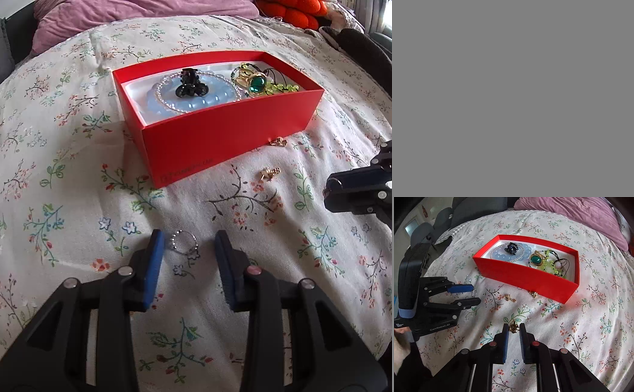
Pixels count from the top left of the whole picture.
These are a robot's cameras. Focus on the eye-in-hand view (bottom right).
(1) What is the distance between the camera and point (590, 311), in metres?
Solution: around 0.123 metres
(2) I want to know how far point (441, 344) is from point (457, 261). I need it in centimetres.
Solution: around 24.1 centimetres
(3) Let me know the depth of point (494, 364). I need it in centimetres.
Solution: around 11.8 centimetres
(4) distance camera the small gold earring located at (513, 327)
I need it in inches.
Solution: around 5.5 inches
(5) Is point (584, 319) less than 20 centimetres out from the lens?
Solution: yes
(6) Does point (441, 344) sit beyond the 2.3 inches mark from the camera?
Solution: yes
